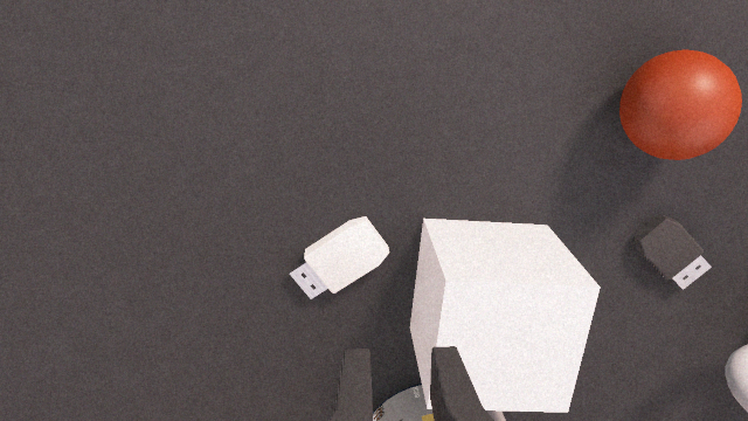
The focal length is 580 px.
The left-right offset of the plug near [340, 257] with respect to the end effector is 16 millimetres left.
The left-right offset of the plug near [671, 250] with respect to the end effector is 113 millimetres right.
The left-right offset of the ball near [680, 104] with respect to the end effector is 90 millimetres right.
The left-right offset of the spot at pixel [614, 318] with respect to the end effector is 99 millimetres right.
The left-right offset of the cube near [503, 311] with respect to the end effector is 36 millimetres right.
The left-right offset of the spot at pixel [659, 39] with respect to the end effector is 97 millimetres right.
